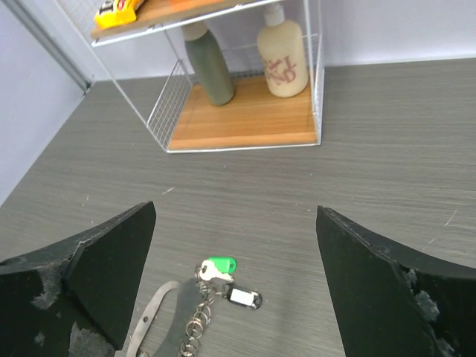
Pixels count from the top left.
[request] Answer false or true: in the wrist camera view, the gripper is to the left of the grey-green bottle at x=210, y=75. Format: JSON
[reply] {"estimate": "false"}
[request] If a caption for this image read 'the grey-green bottle at x=210, y=75 is on the right, the cream bottle at x=282, y=63 is on the left', would the caption contain an error? Format: JSON
[reply] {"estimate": "yes"}
[request] From the camera's view, which side of the gripper, right or left, is the same side the cream bottle at x=282, y=63 is on? Format: JSON
[reply] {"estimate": "right"}
